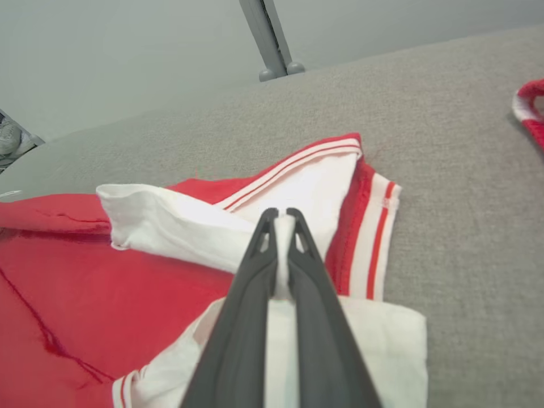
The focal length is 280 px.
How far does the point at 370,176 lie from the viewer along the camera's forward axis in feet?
0.525

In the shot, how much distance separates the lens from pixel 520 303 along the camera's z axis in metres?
0.110

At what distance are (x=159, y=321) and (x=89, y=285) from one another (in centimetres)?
7.9

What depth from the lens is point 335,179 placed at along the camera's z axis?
14.5 centimetres

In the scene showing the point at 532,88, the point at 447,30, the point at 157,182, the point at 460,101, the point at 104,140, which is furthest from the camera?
the point at 447,30

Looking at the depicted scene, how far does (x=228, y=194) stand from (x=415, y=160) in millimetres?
123

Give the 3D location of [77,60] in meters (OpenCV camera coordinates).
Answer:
(-0.514, -0.380, 0.735)

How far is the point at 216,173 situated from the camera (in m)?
0.236

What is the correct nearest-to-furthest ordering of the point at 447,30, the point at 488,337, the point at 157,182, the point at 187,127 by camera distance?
1. the point at 488,337
2. the point at 157,182
3. the point at 187,127
4. the point at 447,30

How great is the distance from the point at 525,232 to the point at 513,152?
0.175 ft

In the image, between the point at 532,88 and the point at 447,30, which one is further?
the point at 447,30

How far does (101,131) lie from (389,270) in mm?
474

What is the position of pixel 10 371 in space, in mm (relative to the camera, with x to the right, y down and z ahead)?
(-169, 108, 177)

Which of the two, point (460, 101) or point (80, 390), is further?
point (460, 101)

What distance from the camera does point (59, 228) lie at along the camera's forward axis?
234mm

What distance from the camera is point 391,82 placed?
0.788 feet

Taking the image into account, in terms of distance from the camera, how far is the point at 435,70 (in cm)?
23.0

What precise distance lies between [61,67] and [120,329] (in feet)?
2.940

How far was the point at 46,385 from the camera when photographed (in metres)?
0.160

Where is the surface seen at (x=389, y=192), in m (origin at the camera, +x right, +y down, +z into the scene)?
(0.066, -0.006, 0.153)

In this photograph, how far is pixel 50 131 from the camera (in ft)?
3.343

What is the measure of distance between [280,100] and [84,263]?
9.05 inches

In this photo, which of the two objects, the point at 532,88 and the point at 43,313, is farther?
the point at 43,313
